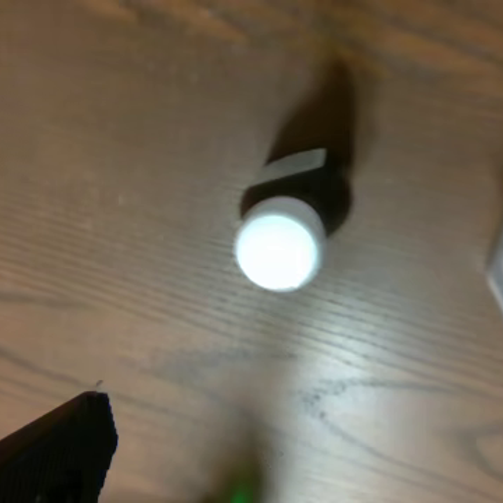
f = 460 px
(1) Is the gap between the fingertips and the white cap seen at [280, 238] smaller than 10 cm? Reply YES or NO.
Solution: YES
